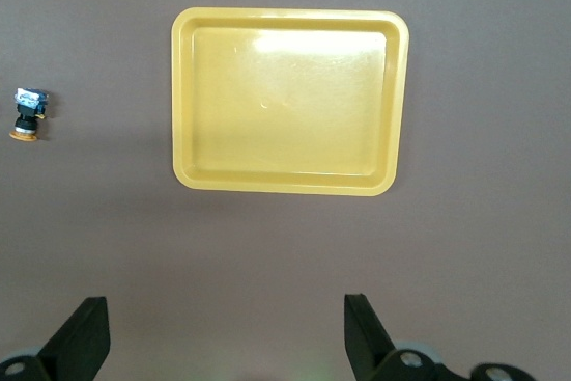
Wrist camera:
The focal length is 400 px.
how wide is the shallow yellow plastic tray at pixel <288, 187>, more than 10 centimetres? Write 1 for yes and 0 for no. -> 1
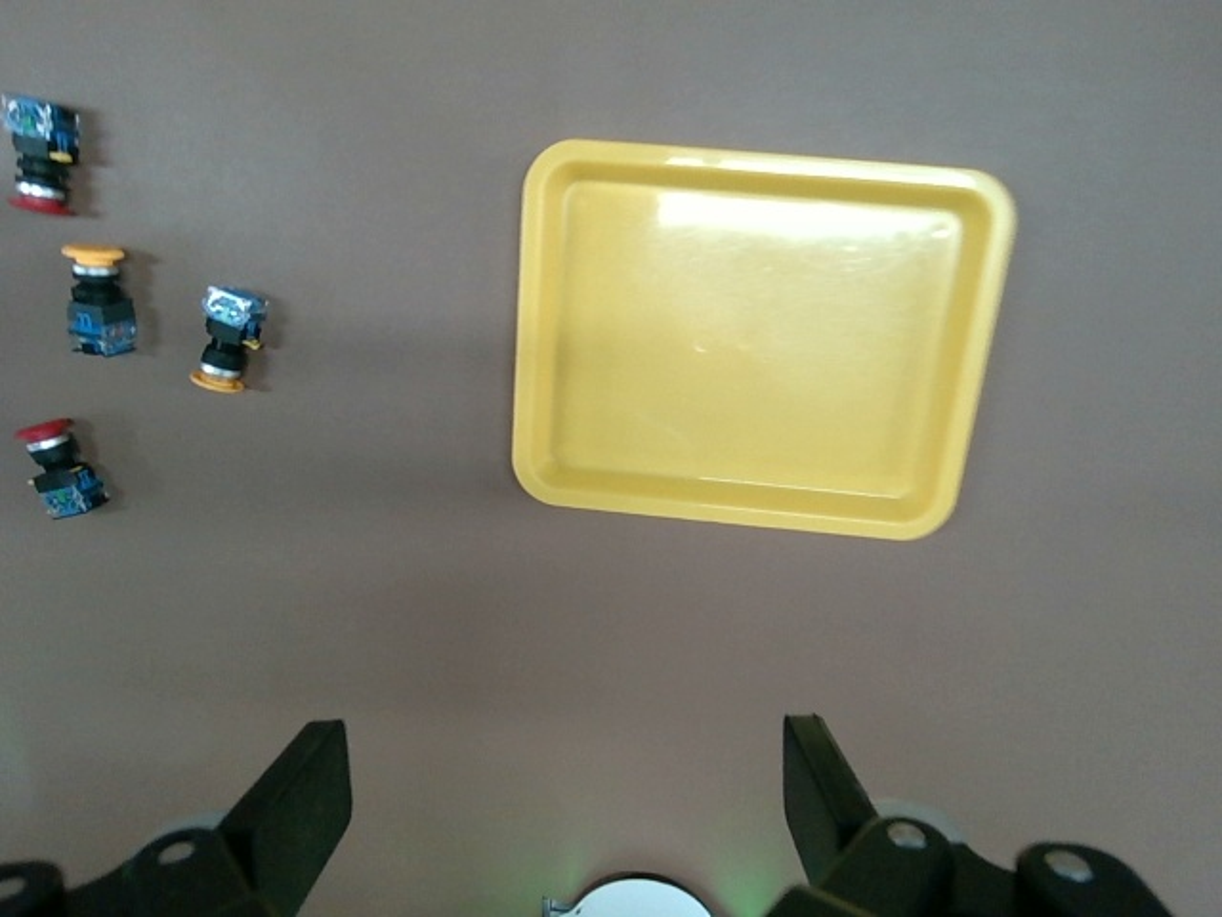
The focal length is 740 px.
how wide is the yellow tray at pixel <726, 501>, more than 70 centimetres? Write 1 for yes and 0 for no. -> 0
